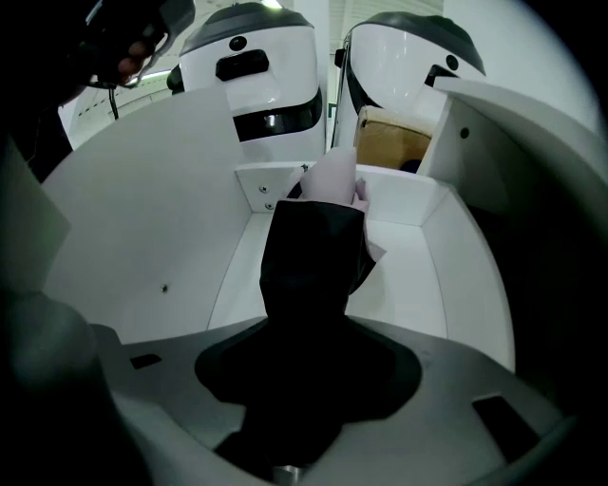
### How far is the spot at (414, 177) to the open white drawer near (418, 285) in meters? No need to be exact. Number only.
0.14

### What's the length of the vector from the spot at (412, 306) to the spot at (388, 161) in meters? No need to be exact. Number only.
0.29

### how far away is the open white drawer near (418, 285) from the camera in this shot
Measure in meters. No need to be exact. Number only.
0.16

